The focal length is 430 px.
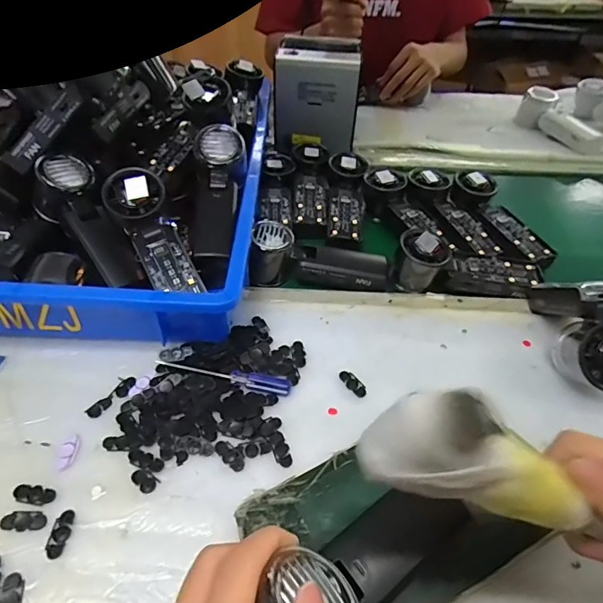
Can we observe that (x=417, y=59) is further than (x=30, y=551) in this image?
Yes

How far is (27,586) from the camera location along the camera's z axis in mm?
270

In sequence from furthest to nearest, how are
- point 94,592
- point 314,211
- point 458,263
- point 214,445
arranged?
point 314,211 > point 458,263 > point 214,445 > point 94,592

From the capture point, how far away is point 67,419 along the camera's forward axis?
0.357 m

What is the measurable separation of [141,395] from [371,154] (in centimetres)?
54.7

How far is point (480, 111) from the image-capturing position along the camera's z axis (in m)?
0.885

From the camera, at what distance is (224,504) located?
1.011ft

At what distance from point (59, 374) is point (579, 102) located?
98.9 centimetres

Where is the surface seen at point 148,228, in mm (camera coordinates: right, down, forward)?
(-151, -73, 431)

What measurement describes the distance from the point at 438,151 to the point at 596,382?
1.636 feet

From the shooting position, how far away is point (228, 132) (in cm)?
47.8

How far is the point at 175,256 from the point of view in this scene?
1.399 ft

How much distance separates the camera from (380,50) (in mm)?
1055

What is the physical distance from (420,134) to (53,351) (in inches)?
26.26

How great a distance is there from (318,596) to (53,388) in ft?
0.986

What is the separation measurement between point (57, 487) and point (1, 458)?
0.055m

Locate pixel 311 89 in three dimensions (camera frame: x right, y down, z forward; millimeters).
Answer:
(15, -314, 643)

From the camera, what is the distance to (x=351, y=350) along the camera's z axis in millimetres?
412

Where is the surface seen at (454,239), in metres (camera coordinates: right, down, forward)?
(0.186, -0.075, 0.527)

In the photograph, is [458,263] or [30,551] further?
[458,263]

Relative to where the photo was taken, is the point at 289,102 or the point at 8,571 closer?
the point at 8,571

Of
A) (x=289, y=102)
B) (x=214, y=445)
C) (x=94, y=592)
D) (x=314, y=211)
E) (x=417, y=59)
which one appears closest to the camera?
(x=94, y=592)

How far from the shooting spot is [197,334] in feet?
1.364
